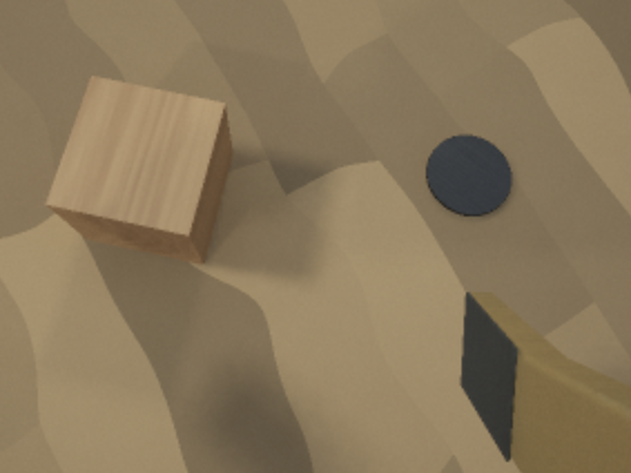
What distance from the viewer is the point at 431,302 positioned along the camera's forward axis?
0.608ft

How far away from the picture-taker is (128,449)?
171 mm

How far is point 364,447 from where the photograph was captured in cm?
17.5

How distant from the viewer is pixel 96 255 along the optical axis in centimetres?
18.2

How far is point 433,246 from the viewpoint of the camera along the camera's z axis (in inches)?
7.45

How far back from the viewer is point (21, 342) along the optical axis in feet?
0.574

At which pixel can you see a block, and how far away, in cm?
(143, 170), 15.2 cm

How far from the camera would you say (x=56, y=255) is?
0.181 meters

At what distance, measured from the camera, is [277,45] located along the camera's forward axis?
0.662 feet

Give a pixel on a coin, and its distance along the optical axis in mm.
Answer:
(469, 175), 193 mm
